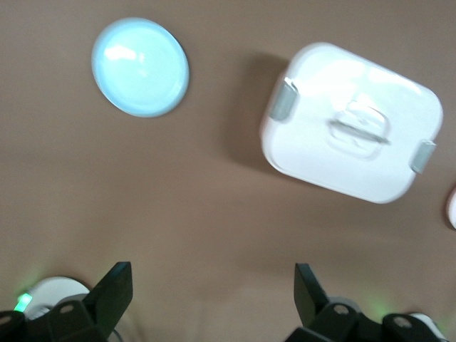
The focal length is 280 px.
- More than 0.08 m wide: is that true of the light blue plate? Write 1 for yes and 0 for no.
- 1
